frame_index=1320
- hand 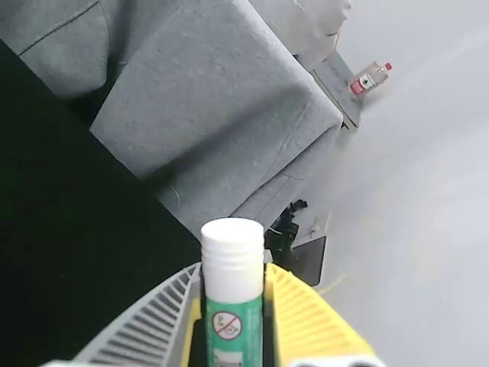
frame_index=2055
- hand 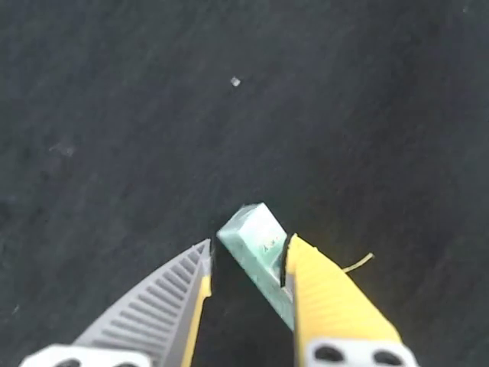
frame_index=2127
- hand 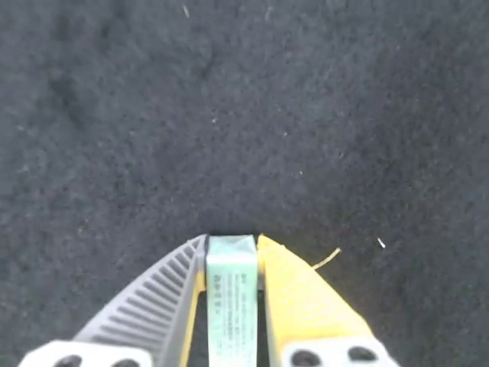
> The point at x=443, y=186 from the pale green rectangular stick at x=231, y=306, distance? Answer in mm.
112 millimetres
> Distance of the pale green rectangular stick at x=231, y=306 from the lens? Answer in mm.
125 millimetres
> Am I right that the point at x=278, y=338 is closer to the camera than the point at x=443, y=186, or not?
yes
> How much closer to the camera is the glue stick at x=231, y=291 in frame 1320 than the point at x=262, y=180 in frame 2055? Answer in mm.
49 millimetres
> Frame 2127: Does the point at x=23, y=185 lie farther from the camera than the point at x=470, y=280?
no
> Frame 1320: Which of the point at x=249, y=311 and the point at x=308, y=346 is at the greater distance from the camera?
the point at x=249, y=311
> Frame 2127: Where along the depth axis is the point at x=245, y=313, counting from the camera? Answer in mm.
126 millimetres
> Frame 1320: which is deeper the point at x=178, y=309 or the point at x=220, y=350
the point at x=220, y=350
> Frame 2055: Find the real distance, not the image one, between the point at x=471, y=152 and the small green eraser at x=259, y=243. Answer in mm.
127 millimetres
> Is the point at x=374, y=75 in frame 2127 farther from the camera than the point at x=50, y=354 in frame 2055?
yes
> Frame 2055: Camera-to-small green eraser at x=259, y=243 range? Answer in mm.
135 millimetres
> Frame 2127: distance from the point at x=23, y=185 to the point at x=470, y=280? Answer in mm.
207 millimetres
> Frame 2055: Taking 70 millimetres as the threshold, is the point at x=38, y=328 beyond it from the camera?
yes
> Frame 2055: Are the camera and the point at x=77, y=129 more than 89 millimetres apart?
yes
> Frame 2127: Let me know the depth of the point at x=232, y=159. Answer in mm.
144 millimetres
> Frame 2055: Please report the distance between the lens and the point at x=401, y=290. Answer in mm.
183 millimetres
